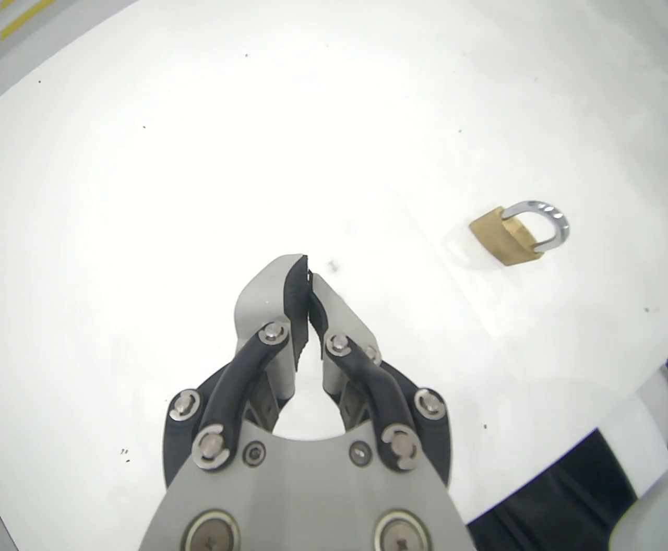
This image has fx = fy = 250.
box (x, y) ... box not found
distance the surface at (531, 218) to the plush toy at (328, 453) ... can't see any plush toy
